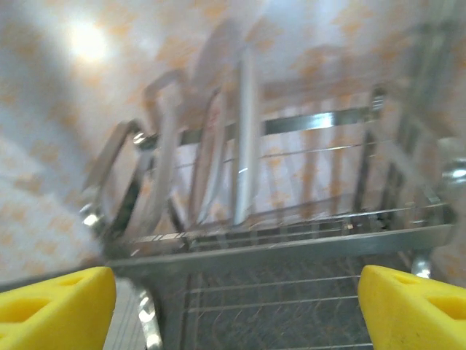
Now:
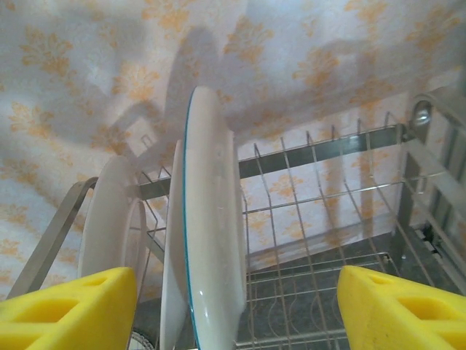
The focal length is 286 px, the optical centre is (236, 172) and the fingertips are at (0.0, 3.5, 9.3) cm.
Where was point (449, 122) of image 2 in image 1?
[400, 105]
